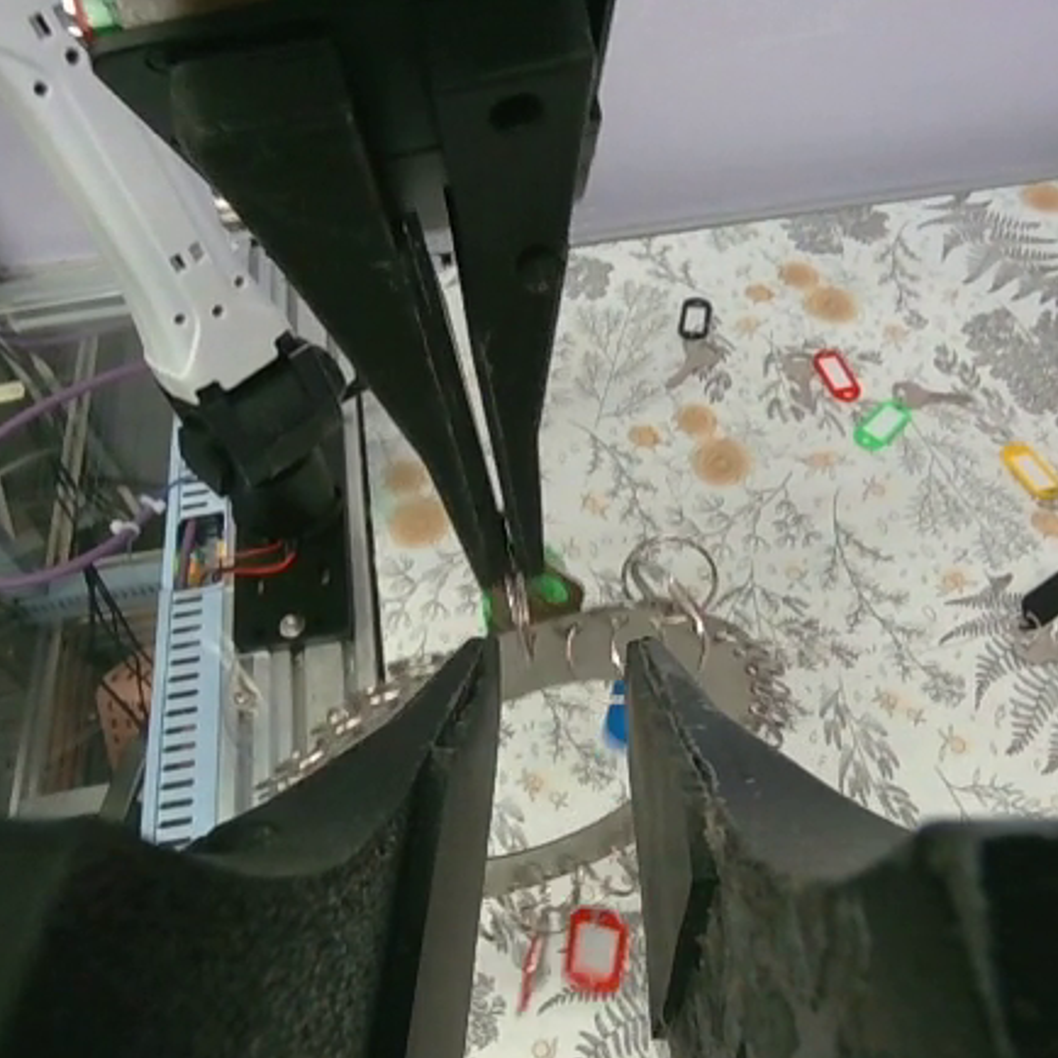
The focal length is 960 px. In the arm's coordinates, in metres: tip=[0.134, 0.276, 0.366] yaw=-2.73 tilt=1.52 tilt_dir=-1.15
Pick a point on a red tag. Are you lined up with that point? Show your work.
Red tag: pixel (596, 939)
Where the gripper would land if it went straight down: (603, 1048)
Gap right in the picture ≈ -0.002 m
Gap up in the picture ≈ 0.048 m
Picture right, in the arm's axes = (cos(yaw), sin(yaw)) = (cos(-2.73), sin(-2.73)) = (-0.916, -0.400)
Picture up, in the arm's axes = (-sin(yaw), cos(yaw)) = (0.400, -0.916)
Move = gap right * picture right + gap up * picture up = -0.002 * (-0.916, -0.400) + 0.048 * (0.400, -0.916) = (0.021, -0.043) m
New position = tip + move = (0.134, 0.276) + (0.021, -0.043) = (0.155, 0.233) m
Distance to move = sqrt(0.021^2 + (-0.043)^2) = 0.048 m
Lined up (within 0.02 m)? 0.048 >= 0.02, so no
